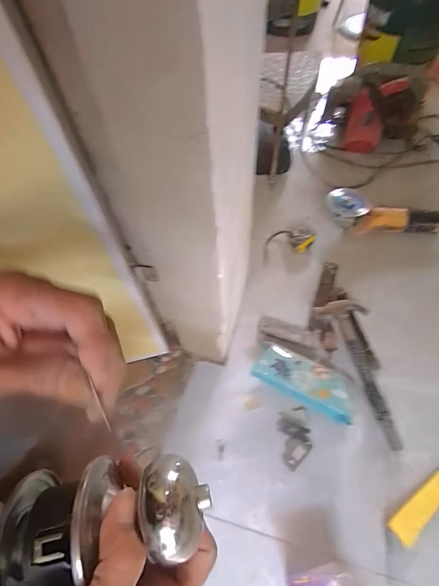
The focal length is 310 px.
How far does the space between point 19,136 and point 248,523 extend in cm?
58.1

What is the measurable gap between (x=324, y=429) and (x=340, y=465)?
5.9cm

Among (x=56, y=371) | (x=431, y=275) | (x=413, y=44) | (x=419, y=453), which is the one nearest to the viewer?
(x=56, y=371)

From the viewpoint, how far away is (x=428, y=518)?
1.580ft

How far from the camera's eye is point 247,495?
1.660 feet

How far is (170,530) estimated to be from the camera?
171 mm

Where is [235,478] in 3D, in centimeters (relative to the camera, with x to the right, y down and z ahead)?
(2.6, 31.2, 51.7)

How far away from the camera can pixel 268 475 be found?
1.704ft

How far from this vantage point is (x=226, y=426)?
0.569 metres

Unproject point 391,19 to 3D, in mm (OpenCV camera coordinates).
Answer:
(559, -883, 1008)

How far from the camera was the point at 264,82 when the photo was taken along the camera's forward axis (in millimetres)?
808

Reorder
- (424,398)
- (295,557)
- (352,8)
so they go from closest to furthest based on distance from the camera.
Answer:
(295,557), (424,398), (352,8)

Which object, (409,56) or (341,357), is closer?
(341,357)

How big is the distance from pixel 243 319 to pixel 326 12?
2216 mm

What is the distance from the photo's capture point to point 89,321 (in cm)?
15.5

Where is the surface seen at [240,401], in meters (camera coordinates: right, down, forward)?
(0.040, 0.209, 0.596)

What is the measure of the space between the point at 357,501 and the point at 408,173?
0.879 m

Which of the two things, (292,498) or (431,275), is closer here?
(292,498)

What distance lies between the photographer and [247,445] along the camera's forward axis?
54.7 centimetres

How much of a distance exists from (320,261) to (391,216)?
0.690 ft

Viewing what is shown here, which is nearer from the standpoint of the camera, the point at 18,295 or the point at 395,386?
the point at 18,295

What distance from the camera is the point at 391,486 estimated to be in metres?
0.503

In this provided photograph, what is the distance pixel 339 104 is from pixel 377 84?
0.136 metres
